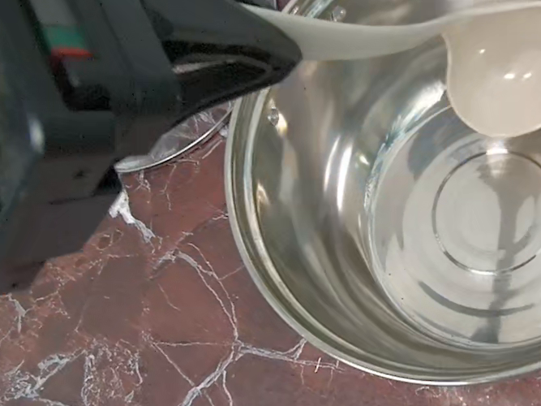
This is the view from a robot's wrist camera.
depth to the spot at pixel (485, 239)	34.6 cm
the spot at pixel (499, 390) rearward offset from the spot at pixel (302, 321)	4.1 cm
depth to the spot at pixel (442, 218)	36.8 cm
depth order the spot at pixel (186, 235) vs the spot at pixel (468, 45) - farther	the spot at pixel (186, 235)
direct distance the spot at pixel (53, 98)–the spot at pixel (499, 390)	28.7 cm
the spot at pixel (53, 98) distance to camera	10.7 cm
